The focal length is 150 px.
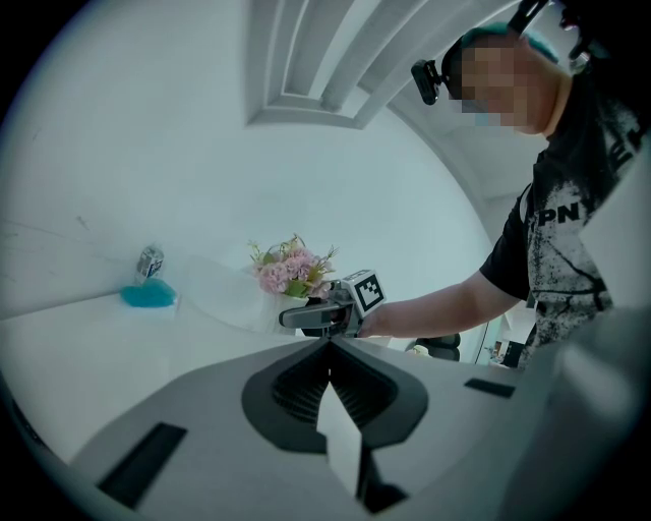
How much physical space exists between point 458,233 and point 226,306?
5.785 ft

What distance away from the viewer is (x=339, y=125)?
0.726m

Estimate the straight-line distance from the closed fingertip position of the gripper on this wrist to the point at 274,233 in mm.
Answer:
560

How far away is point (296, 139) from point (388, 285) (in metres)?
0.898

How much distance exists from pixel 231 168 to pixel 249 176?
92 mm

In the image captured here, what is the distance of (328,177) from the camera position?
2.262 feet

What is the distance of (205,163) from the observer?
489 millimetres

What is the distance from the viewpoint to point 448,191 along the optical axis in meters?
1.117

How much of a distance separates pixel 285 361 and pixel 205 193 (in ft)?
2.336

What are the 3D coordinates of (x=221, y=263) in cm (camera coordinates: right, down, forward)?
(-40.0, 0.7, 51.7)

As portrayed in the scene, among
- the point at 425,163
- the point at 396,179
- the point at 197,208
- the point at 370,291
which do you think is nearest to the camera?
the point at 370,291

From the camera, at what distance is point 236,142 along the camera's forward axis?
538 mm

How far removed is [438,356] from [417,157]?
1.517 meters

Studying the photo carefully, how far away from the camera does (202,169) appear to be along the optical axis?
19.09 inches

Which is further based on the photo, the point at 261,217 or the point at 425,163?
the point at 425,163

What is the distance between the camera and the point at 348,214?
723 millimetres

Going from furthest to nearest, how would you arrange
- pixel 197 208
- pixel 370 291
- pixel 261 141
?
1. pixel 261 141
2. pixel 197 208
3. pixel 370 291

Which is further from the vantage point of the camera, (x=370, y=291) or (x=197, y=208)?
(x=197, y=208)

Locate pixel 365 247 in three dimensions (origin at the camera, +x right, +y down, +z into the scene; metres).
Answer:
(0.196, -0.068, 0.755)

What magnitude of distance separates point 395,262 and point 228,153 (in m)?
1.000

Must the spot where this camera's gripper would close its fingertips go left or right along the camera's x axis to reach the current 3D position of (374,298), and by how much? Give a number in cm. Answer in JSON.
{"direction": "right", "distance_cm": 8.0}

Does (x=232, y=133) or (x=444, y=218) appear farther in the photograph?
(x=444, y=218)

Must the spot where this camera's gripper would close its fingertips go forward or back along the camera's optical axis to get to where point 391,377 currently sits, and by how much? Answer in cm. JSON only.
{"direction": "back", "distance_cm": 5.6}

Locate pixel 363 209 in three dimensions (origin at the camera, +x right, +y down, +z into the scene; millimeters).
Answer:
(191, -269, 757)

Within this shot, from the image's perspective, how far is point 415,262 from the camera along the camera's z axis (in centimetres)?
89.5

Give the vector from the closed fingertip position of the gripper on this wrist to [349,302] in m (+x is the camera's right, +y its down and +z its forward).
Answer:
(0.031, 0.017, 0.144)

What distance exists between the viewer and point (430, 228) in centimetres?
97.1
